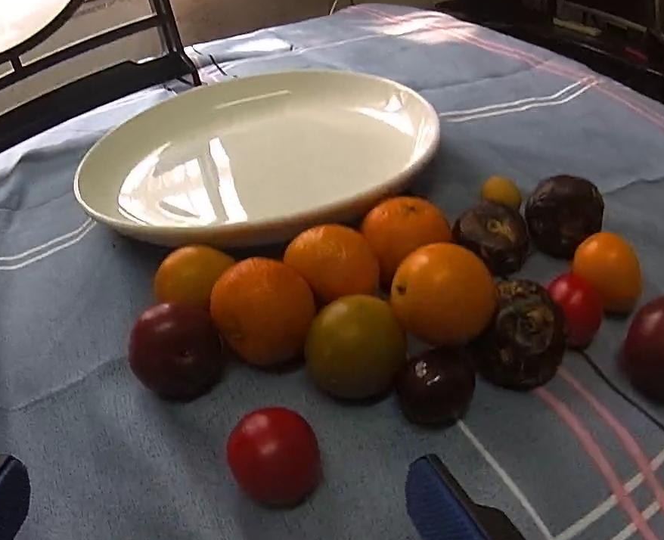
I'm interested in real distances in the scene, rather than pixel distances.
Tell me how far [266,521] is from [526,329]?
0.118 metres

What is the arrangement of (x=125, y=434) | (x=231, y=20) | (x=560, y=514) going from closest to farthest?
(x=560, y=514)
(x=125, y=434)
(x=231, y=20)

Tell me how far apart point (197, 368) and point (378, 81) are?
0.289 meters

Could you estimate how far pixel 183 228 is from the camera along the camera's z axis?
214mm

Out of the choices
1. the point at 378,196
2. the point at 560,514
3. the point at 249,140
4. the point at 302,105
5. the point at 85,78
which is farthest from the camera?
the point at 85,78

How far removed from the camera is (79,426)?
0.546 ft

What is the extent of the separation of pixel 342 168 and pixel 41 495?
258mm

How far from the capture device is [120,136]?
342mm

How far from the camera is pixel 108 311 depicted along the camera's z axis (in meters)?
0.220

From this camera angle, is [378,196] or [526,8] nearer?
[378,196]

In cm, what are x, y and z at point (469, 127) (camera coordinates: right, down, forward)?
(11.7, -11.8, 36.2)

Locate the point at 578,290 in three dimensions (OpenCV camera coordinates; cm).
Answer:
(10.9, 0.5, 18.3)

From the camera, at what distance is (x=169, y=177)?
32.0 centimetres

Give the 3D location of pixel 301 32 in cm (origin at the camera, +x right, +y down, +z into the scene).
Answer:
(-2.8, -38.1, 67.9)

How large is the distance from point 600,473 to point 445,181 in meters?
0.201

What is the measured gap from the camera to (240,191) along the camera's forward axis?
295 millimetres

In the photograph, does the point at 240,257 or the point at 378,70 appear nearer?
the point at 240,257

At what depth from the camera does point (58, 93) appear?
421mm

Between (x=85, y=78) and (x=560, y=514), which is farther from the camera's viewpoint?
(x=85, y=78)

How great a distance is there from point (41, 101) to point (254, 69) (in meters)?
0.261

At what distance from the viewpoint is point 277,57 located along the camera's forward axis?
0.576 meters

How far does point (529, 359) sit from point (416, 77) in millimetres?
390

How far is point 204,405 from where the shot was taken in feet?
0.574
